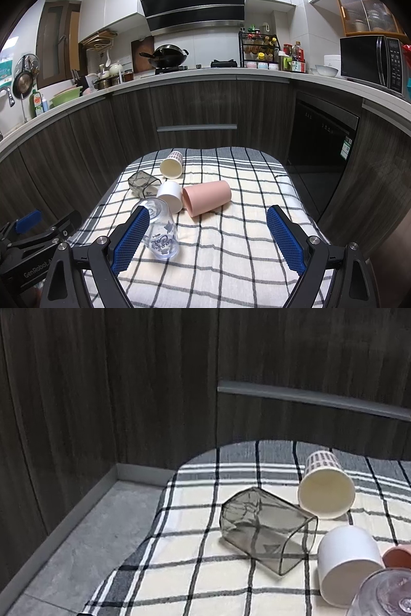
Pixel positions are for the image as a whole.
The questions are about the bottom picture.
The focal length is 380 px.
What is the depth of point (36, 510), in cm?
92.9
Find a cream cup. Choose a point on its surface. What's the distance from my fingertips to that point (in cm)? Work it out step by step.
Where the fingertips would meet: at (257, 610), depth: about 13.1 cm
Cream cup: at (324, 487), depth: about 48.2 cm
Ahead = object depth - fingertip depth = 48.2 - 13.1 = 35.1 cm
Right of the fingertips: about 8.5 cm
Down from the fingertips: about -6.5 cm
Total distance = sqrt(ahead^2 + right^2 + down^2) = sqrt(35.1^2 + 8.5^2 + (-6.5)^2) = 36.7 cm
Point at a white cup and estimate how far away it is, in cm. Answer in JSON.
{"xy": [346, 562], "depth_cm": 34.5}
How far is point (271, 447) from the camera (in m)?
0.658
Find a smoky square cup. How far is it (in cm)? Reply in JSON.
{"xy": [265, 534], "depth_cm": 39.0}
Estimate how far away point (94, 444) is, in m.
1.170
